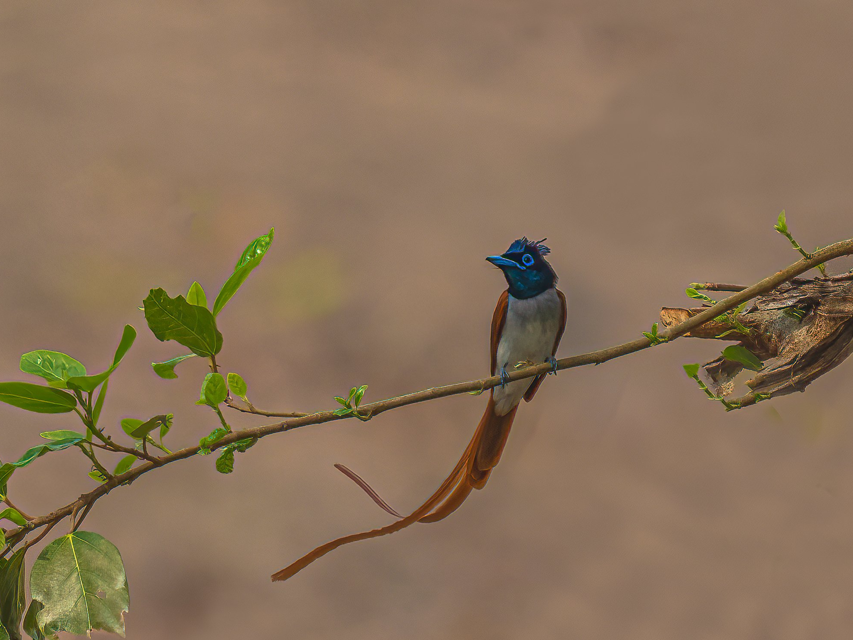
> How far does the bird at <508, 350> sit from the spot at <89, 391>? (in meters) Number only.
0.275
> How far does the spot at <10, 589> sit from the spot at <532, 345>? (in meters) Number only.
0.333
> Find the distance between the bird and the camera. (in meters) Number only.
0.661
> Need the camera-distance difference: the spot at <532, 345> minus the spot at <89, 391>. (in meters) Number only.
0.148
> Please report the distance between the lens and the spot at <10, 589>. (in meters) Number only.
0.533
